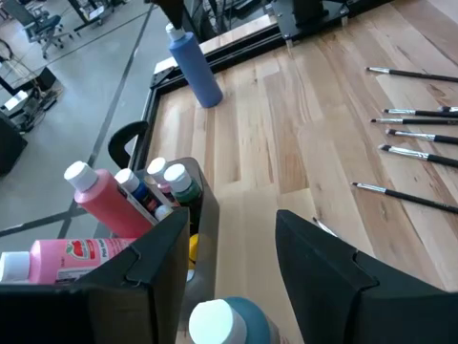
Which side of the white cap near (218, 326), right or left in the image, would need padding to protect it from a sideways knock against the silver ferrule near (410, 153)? Right.
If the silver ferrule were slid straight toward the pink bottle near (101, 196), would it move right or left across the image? Left.
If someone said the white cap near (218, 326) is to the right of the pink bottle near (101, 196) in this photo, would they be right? Yes.
